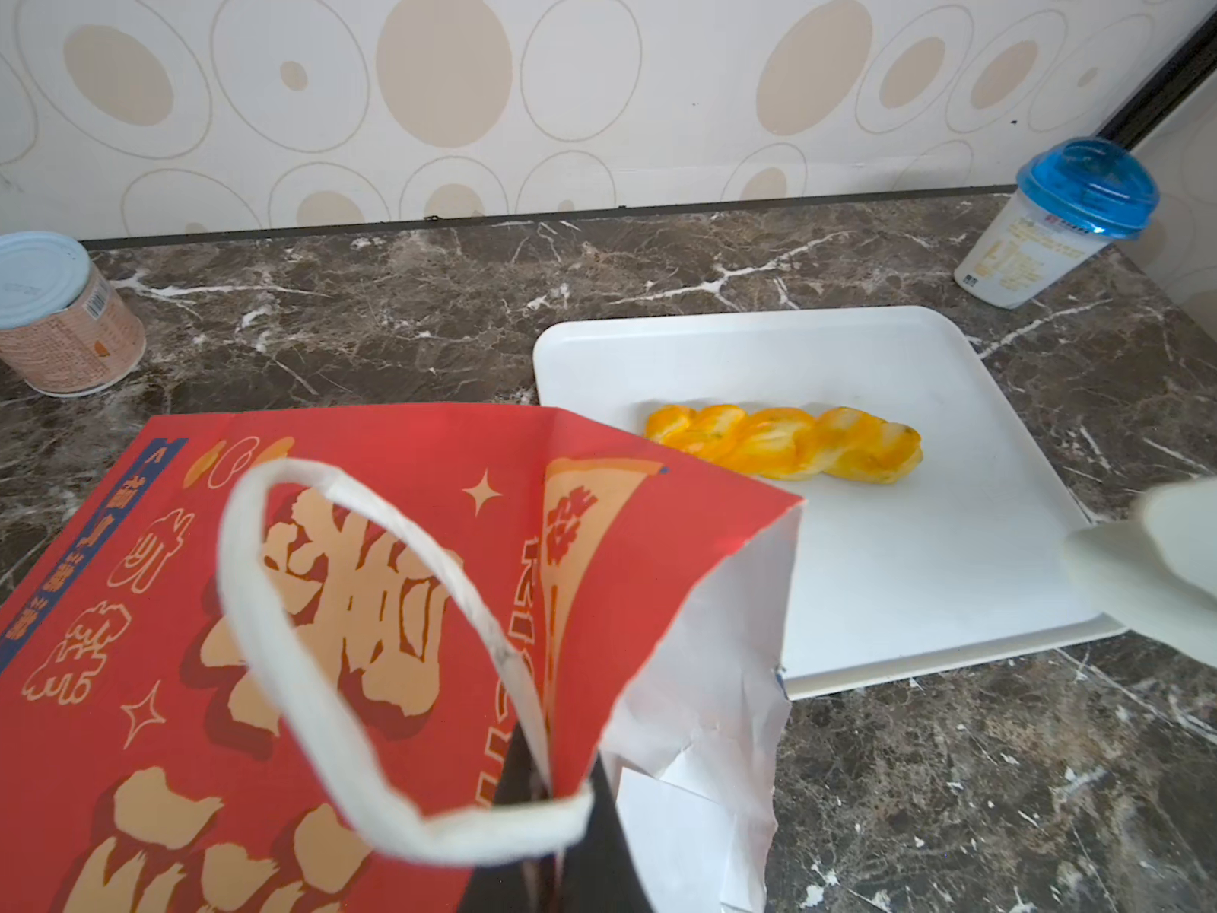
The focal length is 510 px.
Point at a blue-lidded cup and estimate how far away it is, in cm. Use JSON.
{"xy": [1085, 198], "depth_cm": 40.4}
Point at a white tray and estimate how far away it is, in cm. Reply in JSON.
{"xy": [929, 575], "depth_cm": 34.4}
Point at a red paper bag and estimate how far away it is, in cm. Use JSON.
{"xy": [96, 774], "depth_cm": 13.7}
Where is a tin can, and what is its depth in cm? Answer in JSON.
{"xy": [26, 290], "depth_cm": 30.0}
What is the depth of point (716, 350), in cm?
41.8
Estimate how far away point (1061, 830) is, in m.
0.282
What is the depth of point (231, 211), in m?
0.441
